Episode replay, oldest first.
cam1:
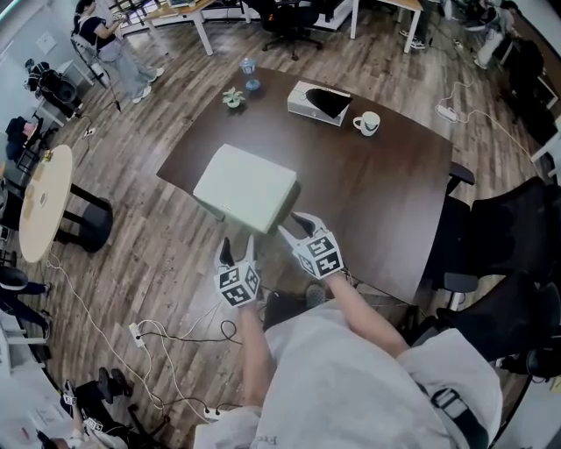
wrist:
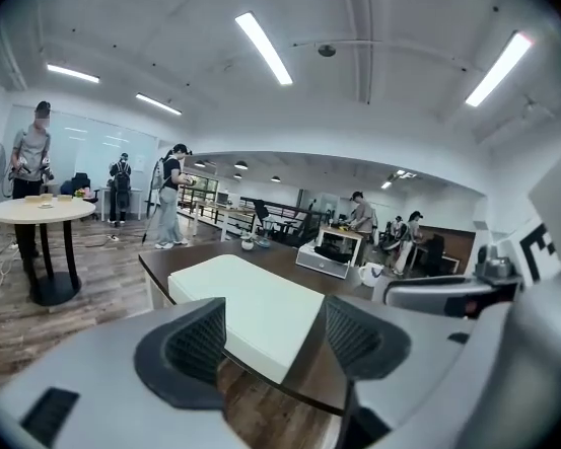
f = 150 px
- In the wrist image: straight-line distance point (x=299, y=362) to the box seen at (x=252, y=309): 0.14 meters
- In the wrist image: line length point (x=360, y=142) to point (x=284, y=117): 1.76 meters
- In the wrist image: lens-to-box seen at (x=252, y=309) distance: 0.29 meters
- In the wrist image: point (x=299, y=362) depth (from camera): 0.23 meters
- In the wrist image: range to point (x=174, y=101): 3.30 meters
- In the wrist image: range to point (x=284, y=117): 3.04 meters
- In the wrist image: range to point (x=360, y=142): 2.51 meters
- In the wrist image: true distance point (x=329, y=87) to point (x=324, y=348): 3.75 meters
